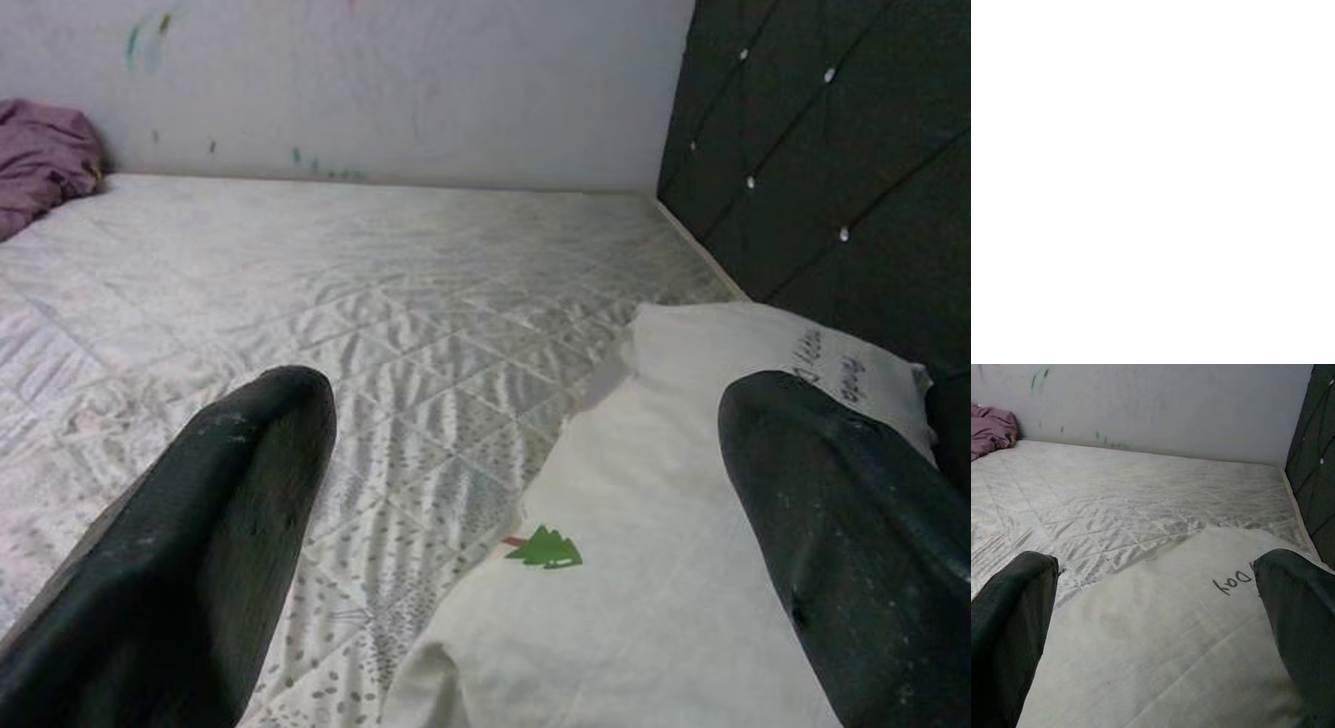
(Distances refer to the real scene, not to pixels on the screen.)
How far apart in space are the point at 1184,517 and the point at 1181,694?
25.36 inches

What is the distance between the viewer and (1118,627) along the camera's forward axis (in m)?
0.349

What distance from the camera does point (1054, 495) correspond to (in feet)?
3.221

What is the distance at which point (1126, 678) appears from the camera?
0.299 meters

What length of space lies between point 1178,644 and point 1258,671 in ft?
0.285

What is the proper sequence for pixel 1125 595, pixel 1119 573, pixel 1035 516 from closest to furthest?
pixel 1125 595
pixel 1119 573
pixel 1035 516

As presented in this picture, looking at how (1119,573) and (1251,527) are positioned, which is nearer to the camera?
(1119,573)

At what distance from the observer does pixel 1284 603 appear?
0.090m

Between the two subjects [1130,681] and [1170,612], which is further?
[1170,612]

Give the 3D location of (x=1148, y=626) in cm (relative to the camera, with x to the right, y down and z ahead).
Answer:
(-0.6, 8.9, 34.8)

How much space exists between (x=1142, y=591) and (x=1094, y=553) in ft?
1.168

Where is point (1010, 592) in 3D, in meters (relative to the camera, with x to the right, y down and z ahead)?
(-0.032, 0.011, 0.069)

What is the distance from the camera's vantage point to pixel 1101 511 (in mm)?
901

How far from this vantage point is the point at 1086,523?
0.844 metres

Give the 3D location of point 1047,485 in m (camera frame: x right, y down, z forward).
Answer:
(-0.363, -0.209, 1.042)

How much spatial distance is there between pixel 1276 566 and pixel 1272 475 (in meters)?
1.183

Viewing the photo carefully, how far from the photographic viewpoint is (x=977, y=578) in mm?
637

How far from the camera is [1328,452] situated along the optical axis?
80.1 cm

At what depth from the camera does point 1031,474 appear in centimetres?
111.6

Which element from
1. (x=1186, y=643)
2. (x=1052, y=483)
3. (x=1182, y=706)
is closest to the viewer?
(x=1182, y=706)

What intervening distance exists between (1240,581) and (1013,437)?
135.1 cm

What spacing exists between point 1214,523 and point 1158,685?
0.628 metres
